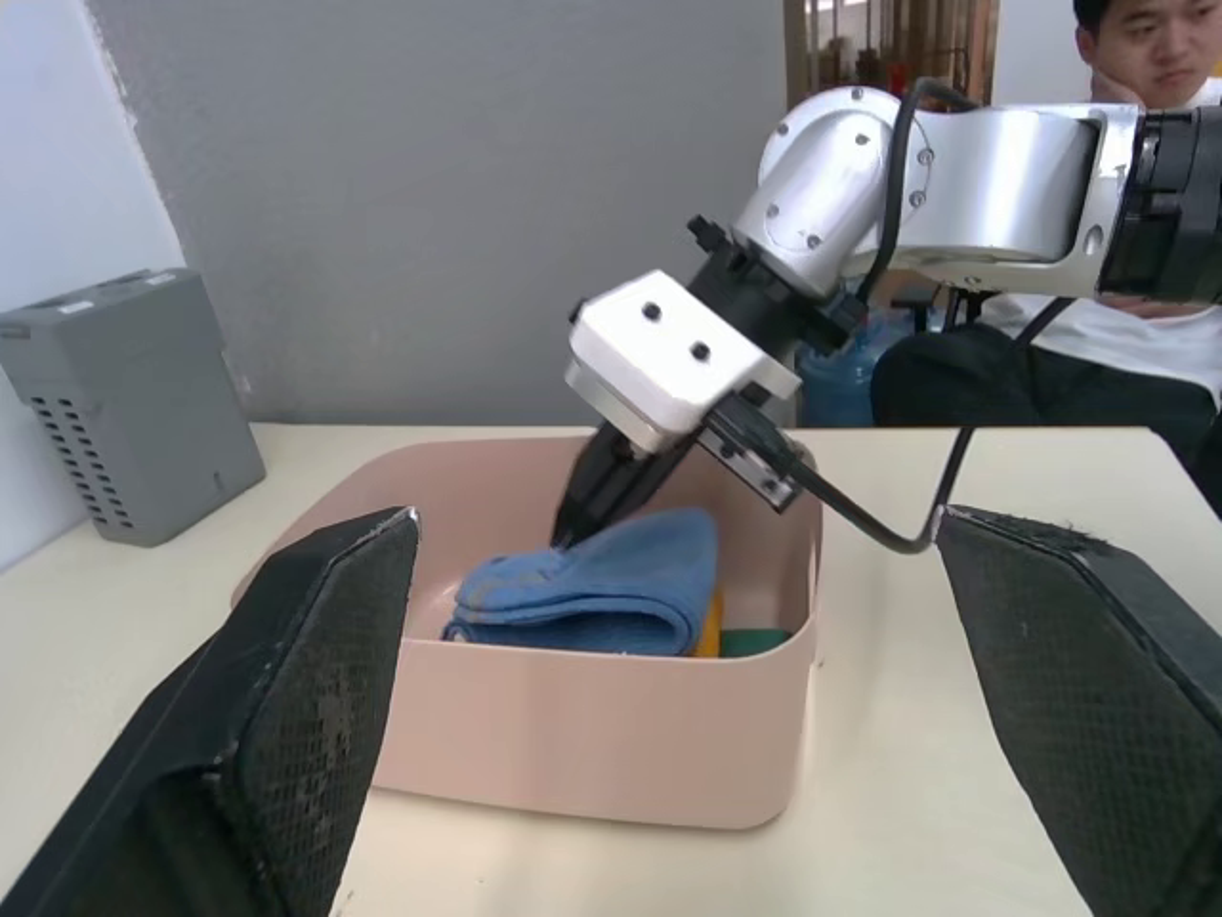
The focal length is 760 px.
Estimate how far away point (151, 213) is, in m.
0.69
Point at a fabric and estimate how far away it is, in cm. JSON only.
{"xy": [631, 591], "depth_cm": 29.9}
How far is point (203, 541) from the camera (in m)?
0.57
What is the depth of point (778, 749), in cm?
27.5
